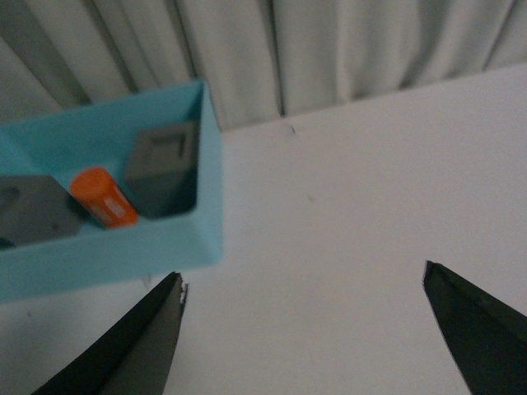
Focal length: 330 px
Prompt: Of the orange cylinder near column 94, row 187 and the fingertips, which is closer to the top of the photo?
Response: The orange cylinder near column 94, row 187.

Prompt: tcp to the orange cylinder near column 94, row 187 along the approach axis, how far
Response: 0.248 m.

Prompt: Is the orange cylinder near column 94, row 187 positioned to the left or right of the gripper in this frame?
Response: Left.

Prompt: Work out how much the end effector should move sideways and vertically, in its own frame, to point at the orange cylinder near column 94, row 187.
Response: Left 0.199 m, then down 0.100 m.

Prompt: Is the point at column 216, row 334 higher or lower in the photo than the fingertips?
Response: Lower.

